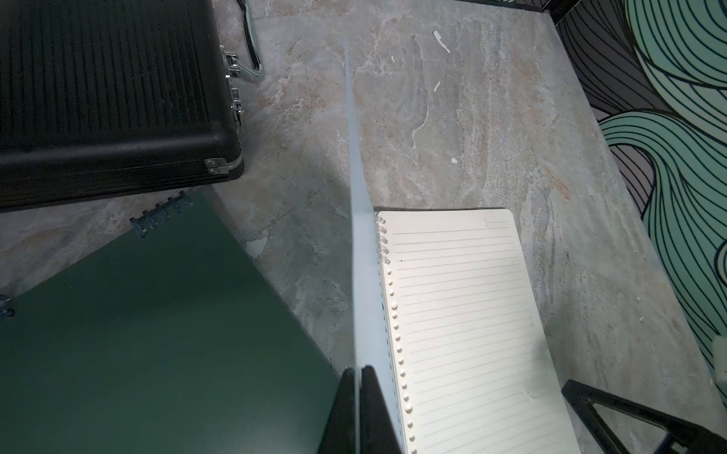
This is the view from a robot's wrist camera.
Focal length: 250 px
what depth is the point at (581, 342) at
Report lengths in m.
Roughly 0.294 metres.

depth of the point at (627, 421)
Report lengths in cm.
I'd estimate 28.6 centimetres.

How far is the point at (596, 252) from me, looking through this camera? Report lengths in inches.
The point at (596, 252) sits about 13.4 inches away.

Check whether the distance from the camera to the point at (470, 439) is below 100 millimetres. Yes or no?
No

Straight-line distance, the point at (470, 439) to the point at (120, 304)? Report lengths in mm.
It comes to 307 millimetres.

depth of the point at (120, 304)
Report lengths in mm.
That's 185 millimetres.

